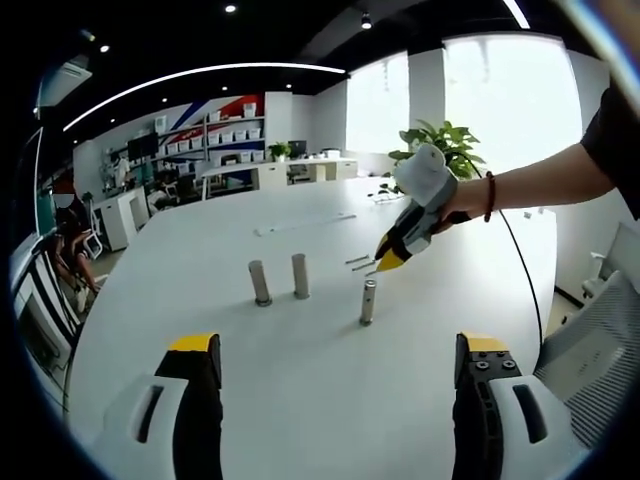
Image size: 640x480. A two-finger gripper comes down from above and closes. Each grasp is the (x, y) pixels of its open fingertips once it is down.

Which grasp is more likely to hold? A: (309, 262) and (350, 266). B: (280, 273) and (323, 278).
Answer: B

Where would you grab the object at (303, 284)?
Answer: [[287, 269], [316, 282]]

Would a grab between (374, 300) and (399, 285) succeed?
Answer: No

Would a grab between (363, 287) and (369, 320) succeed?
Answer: Yes

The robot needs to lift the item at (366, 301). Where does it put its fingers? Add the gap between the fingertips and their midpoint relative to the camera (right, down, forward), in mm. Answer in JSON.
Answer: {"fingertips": [[352, 311], [380, 293]], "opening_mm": 49, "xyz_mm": [41, 70, 244]}

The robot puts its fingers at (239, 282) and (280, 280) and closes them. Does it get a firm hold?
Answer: Yes

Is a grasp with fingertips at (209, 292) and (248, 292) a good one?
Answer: No

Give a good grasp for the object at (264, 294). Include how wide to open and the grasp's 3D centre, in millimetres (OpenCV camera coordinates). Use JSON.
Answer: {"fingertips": [[245, 282], [273, 283]], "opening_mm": 42, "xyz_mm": [-101, 54, 274]}

